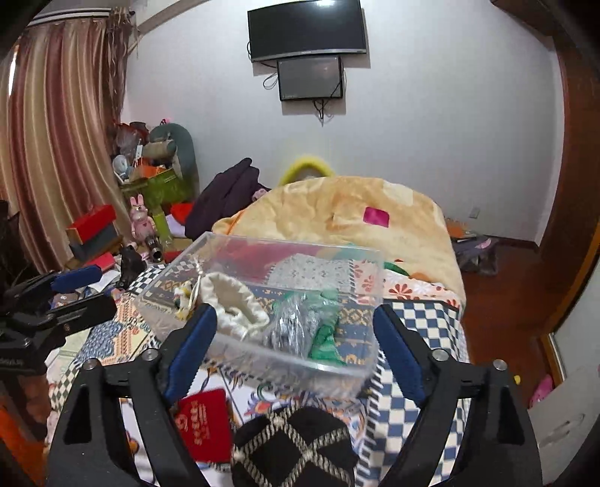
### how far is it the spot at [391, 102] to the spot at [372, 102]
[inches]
approximately 4.8 in

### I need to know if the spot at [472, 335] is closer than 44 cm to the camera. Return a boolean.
false

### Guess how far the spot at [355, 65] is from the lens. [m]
approximately 1.065 m

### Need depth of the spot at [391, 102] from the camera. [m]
approximately 1.144 m

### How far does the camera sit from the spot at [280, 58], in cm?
approximately 109.0 cm

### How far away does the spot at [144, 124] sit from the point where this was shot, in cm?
approximately 146.2 cm

